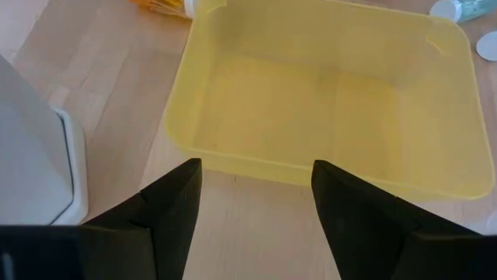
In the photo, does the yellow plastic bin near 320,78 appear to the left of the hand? no
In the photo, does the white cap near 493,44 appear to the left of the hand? no
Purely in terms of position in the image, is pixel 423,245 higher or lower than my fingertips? Pixel 423,245 is lower in the image.
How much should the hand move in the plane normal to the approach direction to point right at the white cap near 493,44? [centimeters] Move the gripper 23.0 centimeters right and 3.7 centimeters up.
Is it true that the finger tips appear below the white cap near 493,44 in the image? Yes.
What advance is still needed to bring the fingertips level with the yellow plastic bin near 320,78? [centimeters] That'd be 15.6 centimeters.
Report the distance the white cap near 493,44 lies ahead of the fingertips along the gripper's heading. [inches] 6.8 inches in the pointing direction.
